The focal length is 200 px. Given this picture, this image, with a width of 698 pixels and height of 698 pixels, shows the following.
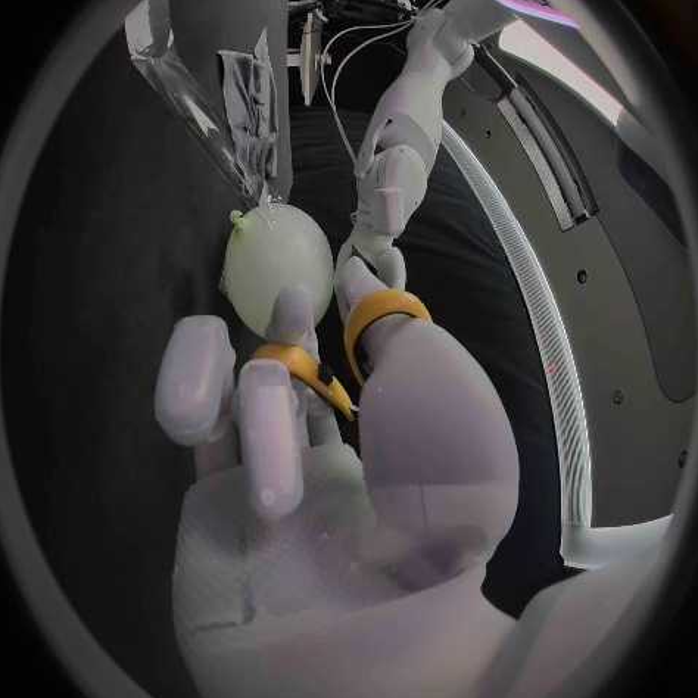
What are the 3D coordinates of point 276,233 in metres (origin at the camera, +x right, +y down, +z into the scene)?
(-0.079, -0.102, 0.195)

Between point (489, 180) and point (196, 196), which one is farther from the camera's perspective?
point (489, 180)

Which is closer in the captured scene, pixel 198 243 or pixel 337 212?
pixel 198 243

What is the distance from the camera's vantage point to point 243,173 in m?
0.26

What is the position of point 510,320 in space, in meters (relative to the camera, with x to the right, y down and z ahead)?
(1.105, -0.158, 1.101)

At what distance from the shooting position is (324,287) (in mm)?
258

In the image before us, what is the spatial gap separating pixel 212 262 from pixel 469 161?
2.36 m

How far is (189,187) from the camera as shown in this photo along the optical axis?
145mm

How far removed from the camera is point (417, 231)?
114.7cm

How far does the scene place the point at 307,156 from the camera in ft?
4.08

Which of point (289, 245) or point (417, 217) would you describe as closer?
point (289, 245)

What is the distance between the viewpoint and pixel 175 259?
0.14 meters

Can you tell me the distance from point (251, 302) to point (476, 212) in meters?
1.97

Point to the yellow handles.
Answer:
(373, 320)

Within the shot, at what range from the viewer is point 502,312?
1106mm

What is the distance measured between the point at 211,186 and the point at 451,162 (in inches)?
97.29

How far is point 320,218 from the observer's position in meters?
1.03

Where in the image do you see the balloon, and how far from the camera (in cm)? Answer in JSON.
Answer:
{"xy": [279, 262], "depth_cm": 20.1}

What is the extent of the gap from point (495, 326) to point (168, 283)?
142.9 cm
